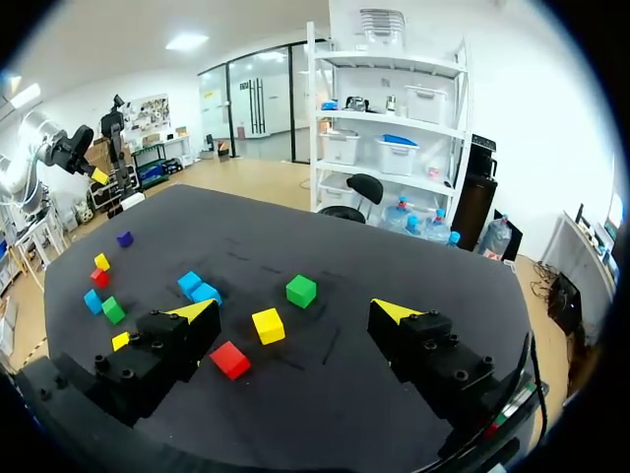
(1) So how far is the red cube at (230,359) from the green cube at (300,291)?
Solution: Approximately 126 mm.
(2) need width of the green cube at (300,291)
Solution: Just about 44 mm.
(3) Range to the yellow cube at (268,324)?
Solution: Maybe 220 mm.
